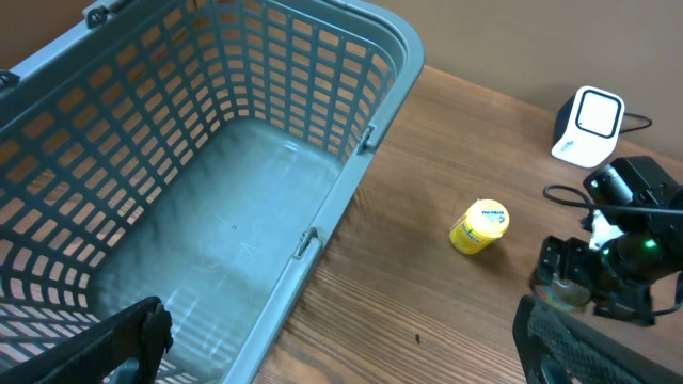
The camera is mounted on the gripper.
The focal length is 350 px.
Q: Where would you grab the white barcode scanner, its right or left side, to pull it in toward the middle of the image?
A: Left.
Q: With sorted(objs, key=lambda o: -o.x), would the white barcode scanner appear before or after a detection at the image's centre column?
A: Before.
